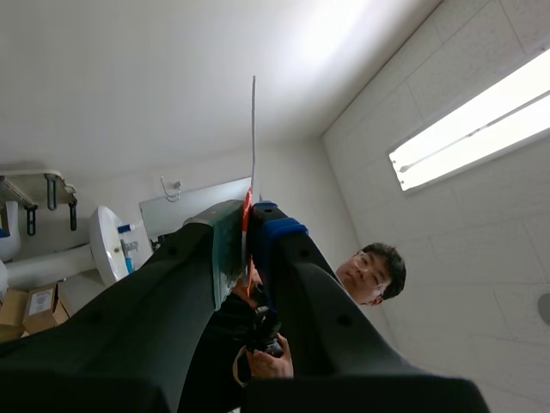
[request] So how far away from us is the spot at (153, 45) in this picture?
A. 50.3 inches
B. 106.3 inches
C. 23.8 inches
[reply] A
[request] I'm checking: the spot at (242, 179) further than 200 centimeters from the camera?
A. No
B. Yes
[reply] B
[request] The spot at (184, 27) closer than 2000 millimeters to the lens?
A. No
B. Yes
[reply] B
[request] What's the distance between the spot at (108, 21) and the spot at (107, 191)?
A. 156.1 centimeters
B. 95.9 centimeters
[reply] A
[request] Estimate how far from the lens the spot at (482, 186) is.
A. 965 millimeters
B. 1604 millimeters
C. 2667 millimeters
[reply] B
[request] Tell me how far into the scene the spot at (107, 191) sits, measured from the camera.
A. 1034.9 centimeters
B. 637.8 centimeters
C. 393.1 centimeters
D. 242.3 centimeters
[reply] D
